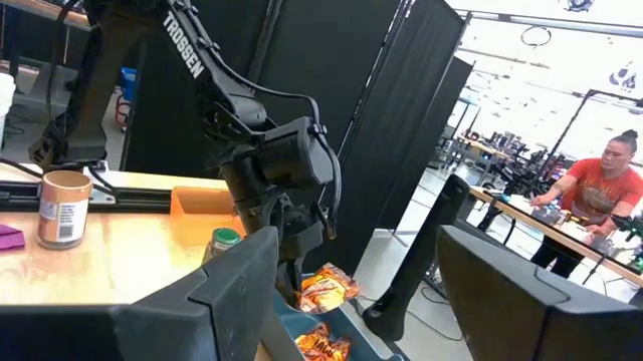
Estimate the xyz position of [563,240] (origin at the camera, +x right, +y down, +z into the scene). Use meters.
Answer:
(1.600, 0.389, 2.143)

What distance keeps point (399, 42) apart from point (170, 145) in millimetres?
1173

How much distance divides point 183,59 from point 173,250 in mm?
357

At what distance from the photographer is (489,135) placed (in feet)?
14.59

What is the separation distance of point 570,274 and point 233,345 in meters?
3.00

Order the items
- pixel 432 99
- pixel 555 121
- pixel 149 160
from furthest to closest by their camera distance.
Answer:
pixel 555 121 → pixel 432 99 → pixel 149 160

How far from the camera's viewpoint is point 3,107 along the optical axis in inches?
64.06

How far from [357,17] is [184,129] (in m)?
0.89

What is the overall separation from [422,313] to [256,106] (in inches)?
88.64

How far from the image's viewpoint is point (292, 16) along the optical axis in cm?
127.3

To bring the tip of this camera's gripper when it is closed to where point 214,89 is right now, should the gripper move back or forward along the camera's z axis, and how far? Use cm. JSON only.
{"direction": "forward", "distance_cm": 26.7}

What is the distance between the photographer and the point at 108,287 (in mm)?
469

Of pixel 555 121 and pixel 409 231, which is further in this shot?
pixel 555 121

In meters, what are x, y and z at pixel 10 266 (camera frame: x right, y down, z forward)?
(-0.432, 0.117, 0.443)

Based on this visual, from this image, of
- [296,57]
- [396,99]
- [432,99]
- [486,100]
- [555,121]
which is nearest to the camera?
[296,57]

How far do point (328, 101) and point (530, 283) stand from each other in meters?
1.50

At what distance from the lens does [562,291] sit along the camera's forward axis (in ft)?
0.21

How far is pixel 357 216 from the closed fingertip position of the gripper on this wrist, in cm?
194.2

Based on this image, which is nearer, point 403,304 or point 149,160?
point 149,160

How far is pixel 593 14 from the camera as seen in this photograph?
3488mm

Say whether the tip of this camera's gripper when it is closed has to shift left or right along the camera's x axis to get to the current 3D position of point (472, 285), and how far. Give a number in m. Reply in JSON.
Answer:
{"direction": "right", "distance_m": 0.028}

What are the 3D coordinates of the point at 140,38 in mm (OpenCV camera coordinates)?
(-277, -217, 485)

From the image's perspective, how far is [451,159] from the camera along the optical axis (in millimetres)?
4473

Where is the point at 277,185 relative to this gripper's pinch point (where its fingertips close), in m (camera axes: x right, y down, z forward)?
(-0.063, -0.015, 0.267)

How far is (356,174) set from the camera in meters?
1.84

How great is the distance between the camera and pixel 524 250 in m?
2.87

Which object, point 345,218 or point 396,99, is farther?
point 345,218
